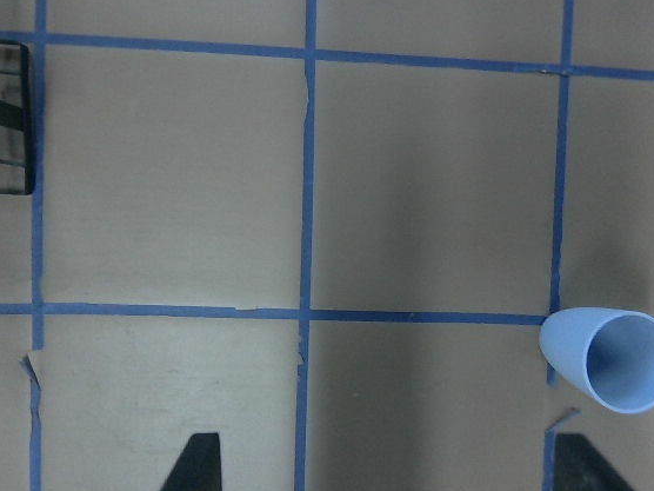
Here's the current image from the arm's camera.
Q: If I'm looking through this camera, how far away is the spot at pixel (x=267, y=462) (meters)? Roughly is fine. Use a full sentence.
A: Along the camera's viewing axis, the spot at pixel (x=267, y=462) is 0.51 metres out.
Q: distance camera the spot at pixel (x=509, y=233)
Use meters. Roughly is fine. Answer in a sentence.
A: The camera's distance to the spot at pixel (x=509, y=233) comes out to 0.51 metres.
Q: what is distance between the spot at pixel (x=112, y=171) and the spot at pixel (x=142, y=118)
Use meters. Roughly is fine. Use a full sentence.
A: A string stretched from the spot at pixel (x=112, y=171) to the spot at pixel (x=142, y=118) would measure 0.06 metres.
